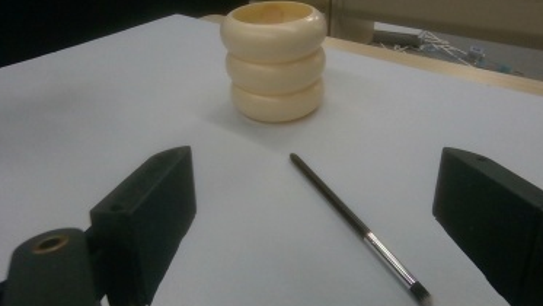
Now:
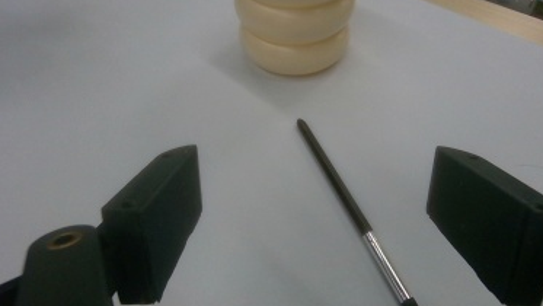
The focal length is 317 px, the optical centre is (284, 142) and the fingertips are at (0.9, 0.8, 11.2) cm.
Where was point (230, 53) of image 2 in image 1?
[223, 110]
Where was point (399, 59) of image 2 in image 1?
[370, 103]
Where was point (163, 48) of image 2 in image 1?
[161, 111]
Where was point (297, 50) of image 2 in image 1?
[281, 99]
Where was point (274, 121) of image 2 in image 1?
[267, 158]
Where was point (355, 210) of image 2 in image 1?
[354, 219]
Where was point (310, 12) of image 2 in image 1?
[289, 66]
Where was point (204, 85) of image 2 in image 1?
[201, 135]
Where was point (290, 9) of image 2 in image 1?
[272, 64]
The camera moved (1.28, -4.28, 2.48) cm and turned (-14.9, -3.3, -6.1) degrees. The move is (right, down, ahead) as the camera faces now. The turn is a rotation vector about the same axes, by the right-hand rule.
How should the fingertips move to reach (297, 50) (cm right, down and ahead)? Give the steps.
Same point in image 1: (281, 99)
Lens distortion: small
With the camera's turn undone = (281, 99) rotated by (14.9, 3.3, 6.1) degrees = (309, 11)
Shift in y = 11 − 50 = -39 px
Pixels from centre = 11 − 142 = -131 px
Depth = (focal length × move down − pixels from centre × move ahead) ÷ shift = (317 × (-4.28) − (-131) × 2.48) ÷ (-39) = (-1356.76 − (-324.88)) ÷ (-39) = -1031.88 ÷ (-39) = 26.5 cm
Right of the camera = (x − centre x) × depth ÷ focal length = (297 − 284) × 26.5 ÷ 317 = 1.1 cm
Down from the camera = (y − centre y) × depth ÷ focal length = (50 − 142) × 26.5 ÷ 317 = -7.7 cm
Offset = (right, down, depth) − fingertips = (1.1, -7.7, 26.5) − (0.9, 0.8, 11.2) = (0.2, -8.5, 15.3) cm
Is that point where the fingertips would close? no
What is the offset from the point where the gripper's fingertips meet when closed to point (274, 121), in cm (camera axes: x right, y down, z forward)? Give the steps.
Same point in image 1: (267, 158)
Lens distortion: small
With the camera's turn undone = (267, 158) rotated by (14.9, 3.3, 6.1) degrees = (288, 74)
Shift in y = 74 − 121 = -47 px
Pixels from centre = 74 − 142 = -68 px
Depth = (focal length × move down − pixels from centre × move ahead) ÷ shift = (317 × (-4.28) − (-68) × 2.48) ÷ (-47) = (-1356.76 − (-168.64)) ÷ (-47) = -1188.12 ÷ (-47) = 25.3 cm
Right of the camera = (x − centre x) × depth ÷ focal length = (274 − 284) × 25.3 ÷ 317 = -0.8 cm
Down from the camera = (y − centre y) × depth ÷ focal length = (121 − 142) × 25.3 ÷ 317 = -1.7 cm
Offset = (right, down, depth) − fingertips = (-0.8, -1.7, 25.3) − (0.9, 0.8, 11.2) = (-1.7, -2.5, 14.1) cm
Is that point where the fingertips would close? no
